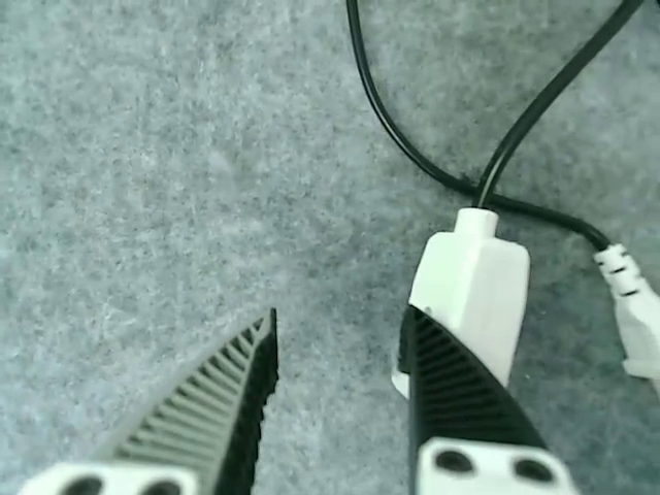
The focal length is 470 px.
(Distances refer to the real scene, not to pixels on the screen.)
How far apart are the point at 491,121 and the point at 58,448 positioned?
16.6 centimetres

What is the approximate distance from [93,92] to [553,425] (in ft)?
0.56

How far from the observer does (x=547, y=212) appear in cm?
13.4

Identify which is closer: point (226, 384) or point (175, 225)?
point (226, 384)

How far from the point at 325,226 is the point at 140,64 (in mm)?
73

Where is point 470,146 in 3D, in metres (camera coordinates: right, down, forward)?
(0.044, -0.028, 0.137)

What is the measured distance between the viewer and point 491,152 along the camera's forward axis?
136 mm

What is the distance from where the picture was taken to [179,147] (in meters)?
0.14

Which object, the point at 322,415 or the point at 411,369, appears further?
the point at 322,415

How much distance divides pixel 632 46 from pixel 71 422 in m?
0.20

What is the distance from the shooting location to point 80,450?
0.15 meters

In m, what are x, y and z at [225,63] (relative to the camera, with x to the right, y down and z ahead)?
(-0.028, -0.053, 0.139)

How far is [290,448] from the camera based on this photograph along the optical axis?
0.467 ft

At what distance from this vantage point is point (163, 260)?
0.14 m

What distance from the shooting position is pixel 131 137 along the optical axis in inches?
5.59

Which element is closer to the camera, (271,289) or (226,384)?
(226,384)

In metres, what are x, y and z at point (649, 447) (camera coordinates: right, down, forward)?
(0.098, 0.061, 0.139)

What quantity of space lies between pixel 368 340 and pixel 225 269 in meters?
0.05

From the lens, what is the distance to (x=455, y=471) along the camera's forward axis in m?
0.07

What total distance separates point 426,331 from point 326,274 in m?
0.04

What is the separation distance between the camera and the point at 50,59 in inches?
5.60
